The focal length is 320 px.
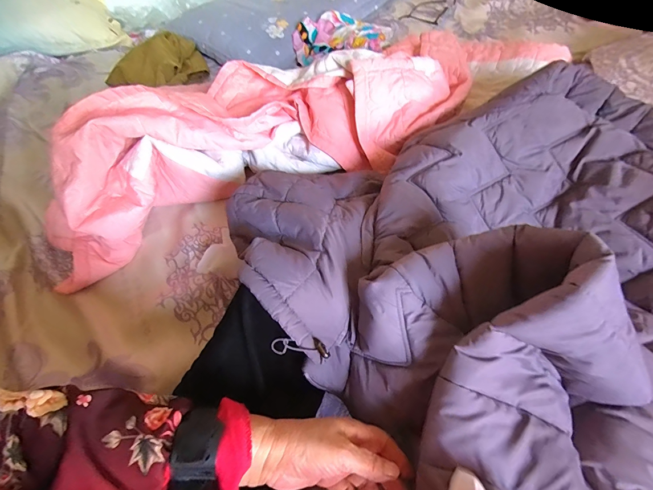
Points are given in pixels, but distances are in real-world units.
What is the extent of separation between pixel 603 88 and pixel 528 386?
596 millimetres

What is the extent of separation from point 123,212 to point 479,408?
0.565m

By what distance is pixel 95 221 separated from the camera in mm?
525

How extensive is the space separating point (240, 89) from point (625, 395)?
28.35 inches

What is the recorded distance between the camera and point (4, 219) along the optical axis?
0.617 m

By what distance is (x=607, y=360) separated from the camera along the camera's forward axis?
27.2cm

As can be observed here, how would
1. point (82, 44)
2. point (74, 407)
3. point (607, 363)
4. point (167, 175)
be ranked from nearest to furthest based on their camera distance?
point (74, 407), point (607, 363), point (167, 175), point (82, 44)

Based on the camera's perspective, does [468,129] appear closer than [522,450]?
No

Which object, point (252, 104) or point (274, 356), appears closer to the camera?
point (274, 356)

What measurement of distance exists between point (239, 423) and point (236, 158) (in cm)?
45.7

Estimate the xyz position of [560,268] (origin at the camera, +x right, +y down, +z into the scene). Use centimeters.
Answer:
(21.8, 2.1, 29.8)

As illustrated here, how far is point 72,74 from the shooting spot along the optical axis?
959mm

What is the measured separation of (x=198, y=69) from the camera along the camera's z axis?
0.892m

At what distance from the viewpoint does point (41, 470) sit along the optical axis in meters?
0.218

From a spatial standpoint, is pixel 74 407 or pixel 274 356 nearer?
pixel 74 407

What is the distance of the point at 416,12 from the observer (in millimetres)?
976

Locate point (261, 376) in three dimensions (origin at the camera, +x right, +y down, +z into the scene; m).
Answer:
(-0.067, 0.135, 0.328)

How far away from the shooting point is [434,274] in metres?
0.339

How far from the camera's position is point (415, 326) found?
0.328 metres

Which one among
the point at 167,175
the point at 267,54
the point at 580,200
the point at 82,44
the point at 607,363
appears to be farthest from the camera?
the point at 82,44

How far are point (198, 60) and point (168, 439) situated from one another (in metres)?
0.953

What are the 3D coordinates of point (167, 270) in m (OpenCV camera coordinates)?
(-0.274, 0.045, 0.551)

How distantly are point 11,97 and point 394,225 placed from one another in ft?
3.450
